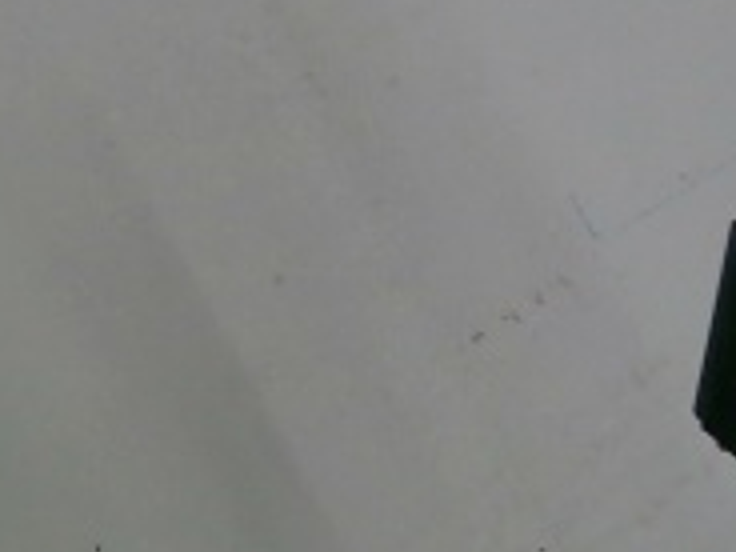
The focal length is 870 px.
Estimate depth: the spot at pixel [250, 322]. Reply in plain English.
23.5 cm.

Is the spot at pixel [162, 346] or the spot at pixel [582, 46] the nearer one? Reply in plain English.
Closer: the spot at pixel [162, 346]

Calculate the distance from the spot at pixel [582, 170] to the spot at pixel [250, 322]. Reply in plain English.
Approximately 10.5 cm.

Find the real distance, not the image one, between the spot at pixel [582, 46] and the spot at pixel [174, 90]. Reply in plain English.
Looks like 12.0 cm.

